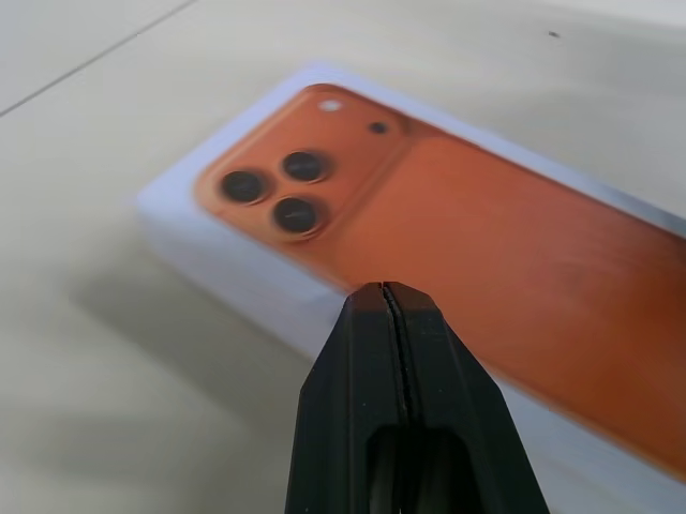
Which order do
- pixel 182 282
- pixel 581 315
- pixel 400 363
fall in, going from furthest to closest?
pixel 182 282
pixel 581 315
pixel 400 363

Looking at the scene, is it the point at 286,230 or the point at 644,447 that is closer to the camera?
the point at 644,447

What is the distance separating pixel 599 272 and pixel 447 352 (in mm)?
70

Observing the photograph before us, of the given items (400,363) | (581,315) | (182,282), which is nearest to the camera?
(400,363)

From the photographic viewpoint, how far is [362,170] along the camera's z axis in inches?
5.08

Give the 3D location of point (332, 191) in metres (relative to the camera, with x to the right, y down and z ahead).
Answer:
(-0.003, -0.020, 0.124)

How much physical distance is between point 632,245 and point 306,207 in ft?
0.308

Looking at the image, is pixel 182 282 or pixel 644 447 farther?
pixel 182 282

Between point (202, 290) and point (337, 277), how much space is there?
0.046 m

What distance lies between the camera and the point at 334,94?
14.7 centimetres

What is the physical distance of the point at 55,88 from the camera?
0.195 metres

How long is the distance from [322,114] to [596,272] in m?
0.094

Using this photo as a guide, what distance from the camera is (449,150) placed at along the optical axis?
0.453 ft

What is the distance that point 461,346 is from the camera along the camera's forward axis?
7.0 cm

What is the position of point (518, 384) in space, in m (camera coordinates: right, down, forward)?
(0.038, 0.027, 0.092)

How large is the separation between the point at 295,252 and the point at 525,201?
0.071m

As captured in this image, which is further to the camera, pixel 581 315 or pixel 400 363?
pixel 581 315

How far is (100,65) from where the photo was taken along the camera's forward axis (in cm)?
20.8

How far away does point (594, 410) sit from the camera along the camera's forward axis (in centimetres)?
8.9

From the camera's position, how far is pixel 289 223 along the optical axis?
115mm

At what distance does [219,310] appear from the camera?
0.124m

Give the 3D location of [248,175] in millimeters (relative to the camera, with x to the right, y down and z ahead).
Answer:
(-28, -25, 125)

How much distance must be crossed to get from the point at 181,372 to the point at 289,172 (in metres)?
0.065
